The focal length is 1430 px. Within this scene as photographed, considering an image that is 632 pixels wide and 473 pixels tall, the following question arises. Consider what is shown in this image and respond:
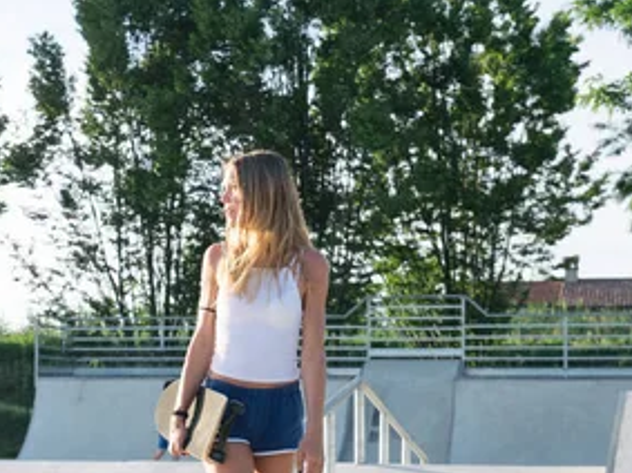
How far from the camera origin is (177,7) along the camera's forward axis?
2800 centimetres

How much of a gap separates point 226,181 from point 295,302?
478mm

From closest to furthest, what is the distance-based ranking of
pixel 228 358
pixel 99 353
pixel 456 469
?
pixel 228 358 < pixel 456 469 < pixel 99 353

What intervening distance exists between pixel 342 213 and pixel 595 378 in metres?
6.02

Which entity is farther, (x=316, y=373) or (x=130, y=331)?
(x=130, y=331)

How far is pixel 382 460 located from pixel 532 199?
51.8 feet

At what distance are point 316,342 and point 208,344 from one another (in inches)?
14.4

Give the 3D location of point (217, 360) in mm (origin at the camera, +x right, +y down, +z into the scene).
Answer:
(-332, 419, 4803)

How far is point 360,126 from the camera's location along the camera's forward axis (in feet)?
86.0

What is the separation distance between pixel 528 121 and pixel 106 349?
30.1ft

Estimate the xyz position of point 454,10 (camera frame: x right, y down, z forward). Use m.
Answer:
(2.67, -4.40, 28.28)

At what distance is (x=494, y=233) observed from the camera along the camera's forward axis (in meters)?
27.9

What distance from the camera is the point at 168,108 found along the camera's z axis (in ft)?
88.0

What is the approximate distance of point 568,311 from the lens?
96.1 feet

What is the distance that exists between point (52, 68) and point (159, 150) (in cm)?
327

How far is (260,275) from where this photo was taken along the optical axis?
4.79m

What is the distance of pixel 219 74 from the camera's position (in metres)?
27.3

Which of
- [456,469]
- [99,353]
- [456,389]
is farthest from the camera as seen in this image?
[99,353]

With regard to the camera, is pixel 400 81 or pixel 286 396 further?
pixel 400 81

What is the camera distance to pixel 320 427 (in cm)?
483

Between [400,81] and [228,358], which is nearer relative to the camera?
[228,358]

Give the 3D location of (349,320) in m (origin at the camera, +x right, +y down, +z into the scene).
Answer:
(0.66, 1.65, 28.22)

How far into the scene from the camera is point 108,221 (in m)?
28.3
